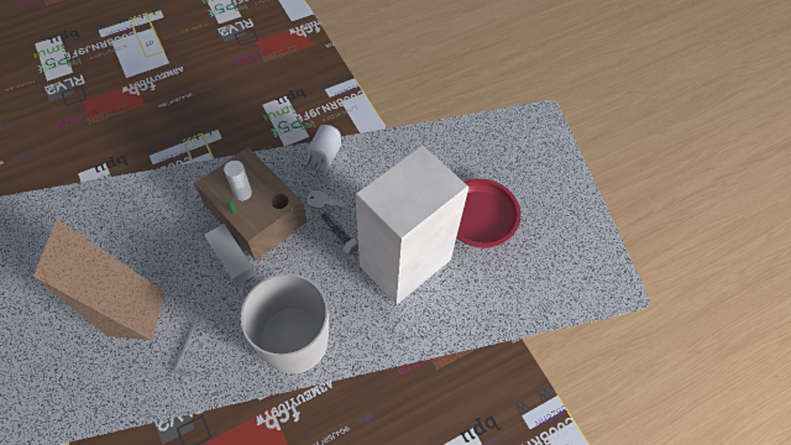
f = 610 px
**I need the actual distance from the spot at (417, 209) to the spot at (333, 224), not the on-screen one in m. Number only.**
0.153

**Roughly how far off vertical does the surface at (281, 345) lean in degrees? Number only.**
90

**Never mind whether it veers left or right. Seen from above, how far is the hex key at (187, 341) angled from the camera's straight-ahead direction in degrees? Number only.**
11

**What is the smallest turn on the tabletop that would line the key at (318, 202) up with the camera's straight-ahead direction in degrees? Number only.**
78

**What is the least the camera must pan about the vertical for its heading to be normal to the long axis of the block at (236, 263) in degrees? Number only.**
54

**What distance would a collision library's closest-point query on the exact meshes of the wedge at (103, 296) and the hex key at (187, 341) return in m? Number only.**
0.030

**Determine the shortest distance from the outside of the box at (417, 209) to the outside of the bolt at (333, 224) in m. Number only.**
0.014

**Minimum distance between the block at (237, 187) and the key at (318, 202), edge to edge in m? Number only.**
0.013

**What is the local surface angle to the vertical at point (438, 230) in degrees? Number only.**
0

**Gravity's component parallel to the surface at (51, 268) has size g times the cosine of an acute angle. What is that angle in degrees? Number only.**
17

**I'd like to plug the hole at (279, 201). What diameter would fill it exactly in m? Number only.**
0.016

